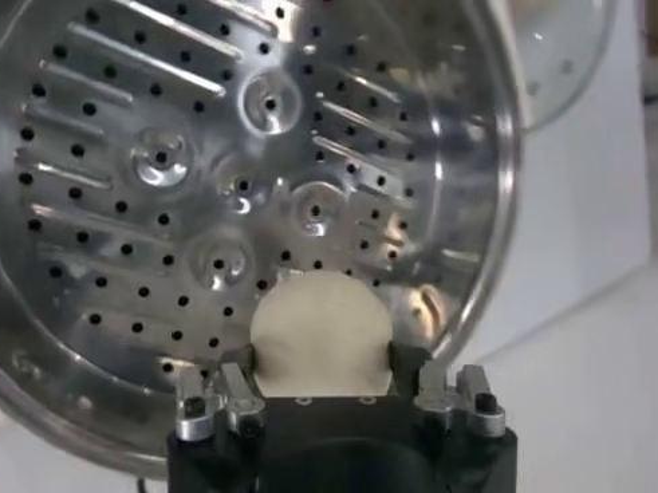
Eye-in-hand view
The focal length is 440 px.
**Question:** Report the depth value at pixel [538, 382]. Use cm. Roughly is fine. Return JSON.
**Answer:** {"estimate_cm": 54}

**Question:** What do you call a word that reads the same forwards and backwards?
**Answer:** A palindrome

**Question:** Compared with pixel [410, 162], is the perforated tray at [181, 201] closer to the camera? Return JSON.
**Answer:** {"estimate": true}

**Question:** Give me the range from the camera to pixel [233, 98]. Use cm. Roughly is fine. Return JSON.
**Answer:** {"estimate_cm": 26}

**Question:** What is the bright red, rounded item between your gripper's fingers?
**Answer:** It's cream-coloured, not red.

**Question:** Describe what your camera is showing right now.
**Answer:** My black gripper is around a smooth, pale, rounded item that looks like a bun, over a shiny metal steamer pan with holes in its base, on a white surface.

**Question:** For this image, is the camera closer to pixel [546, 154] or not, when compared with pixel [52, 405]? Return JSON.
**Answer:** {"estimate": false}

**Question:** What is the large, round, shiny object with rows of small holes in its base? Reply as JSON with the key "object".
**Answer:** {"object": "metal steamer basket"}

